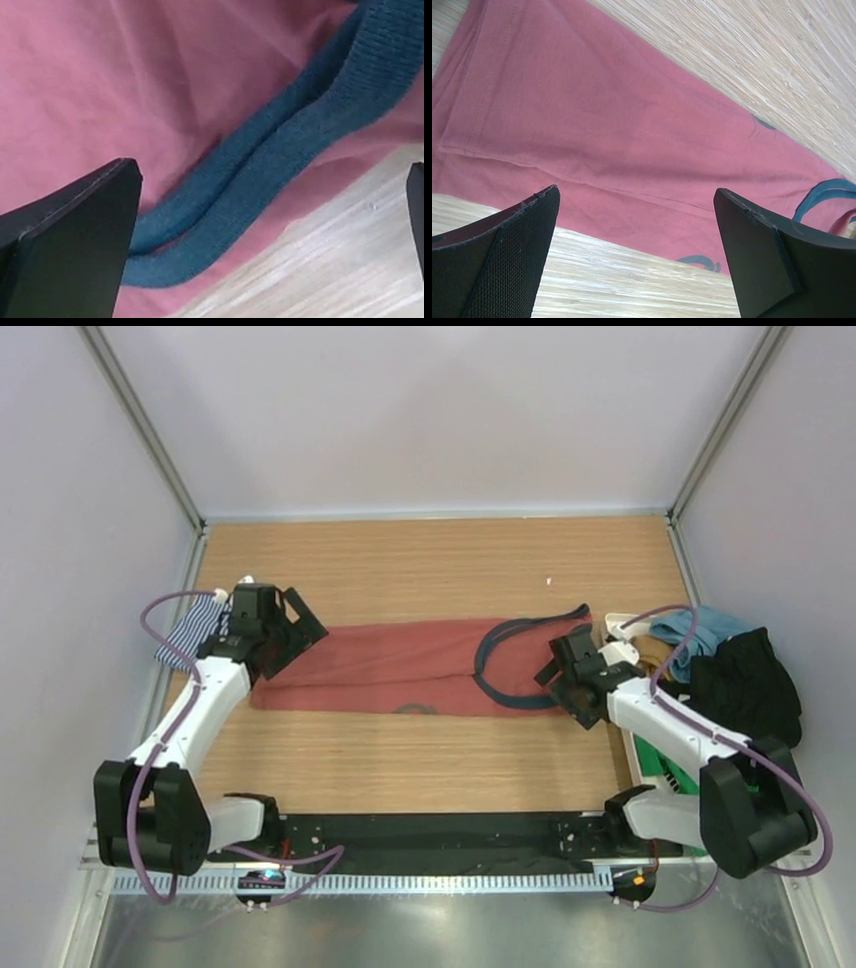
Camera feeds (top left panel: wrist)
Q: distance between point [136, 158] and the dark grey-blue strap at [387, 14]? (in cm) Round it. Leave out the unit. 11
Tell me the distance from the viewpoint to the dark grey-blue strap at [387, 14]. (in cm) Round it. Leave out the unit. 12
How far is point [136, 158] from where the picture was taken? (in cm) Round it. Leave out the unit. 20
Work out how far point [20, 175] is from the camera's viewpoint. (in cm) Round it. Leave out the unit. 23
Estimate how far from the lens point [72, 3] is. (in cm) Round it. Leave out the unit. 18
